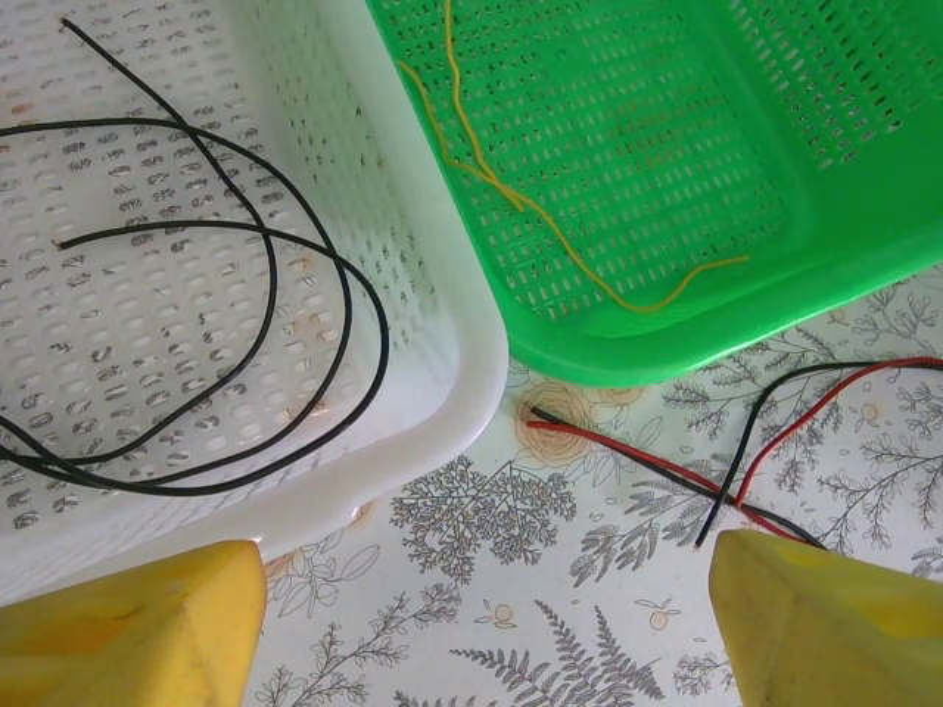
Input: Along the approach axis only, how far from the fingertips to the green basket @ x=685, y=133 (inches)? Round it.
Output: Around 11 inches.
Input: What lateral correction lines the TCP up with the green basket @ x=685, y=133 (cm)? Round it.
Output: Right 12 centimeters.
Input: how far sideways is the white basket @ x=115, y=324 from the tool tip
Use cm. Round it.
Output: Left 17 centimeters.
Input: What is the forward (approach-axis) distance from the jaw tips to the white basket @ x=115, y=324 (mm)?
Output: Around 170 millimeters.
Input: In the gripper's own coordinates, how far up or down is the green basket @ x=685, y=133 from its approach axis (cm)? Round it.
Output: Up 4 centimeters.
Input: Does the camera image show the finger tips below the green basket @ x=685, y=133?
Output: Yes.
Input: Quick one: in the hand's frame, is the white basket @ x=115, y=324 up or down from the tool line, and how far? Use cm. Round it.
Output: Down 3 centimeters.
